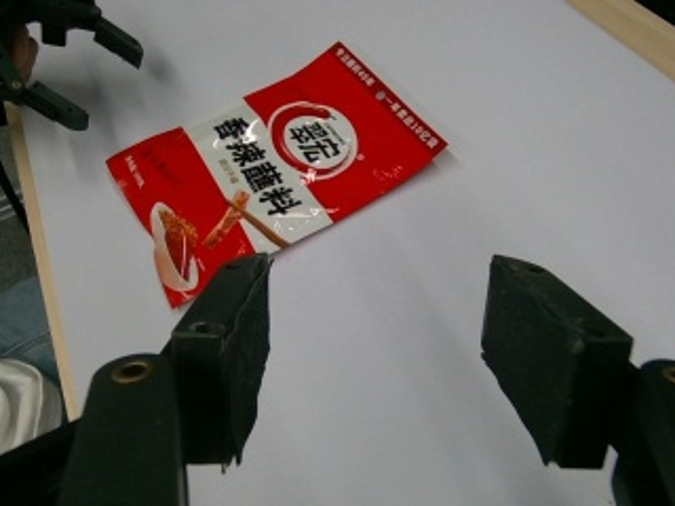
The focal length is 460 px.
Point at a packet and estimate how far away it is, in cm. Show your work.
Pixel: (239, 184)
Endpoints: (148, 230), (397, 97)
Size in pixels = sqrt((397 - 148)**2 + (230 - 97)**2) = 282 px
Actual size ~ 22.0 cm
Distance from the camera = focal length * actual size / size in pixels = 460 * 22.0 / 282 = 35.9 cm
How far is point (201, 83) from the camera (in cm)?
42.2
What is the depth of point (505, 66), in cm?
39.7
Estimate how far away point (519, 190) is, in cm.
33.3
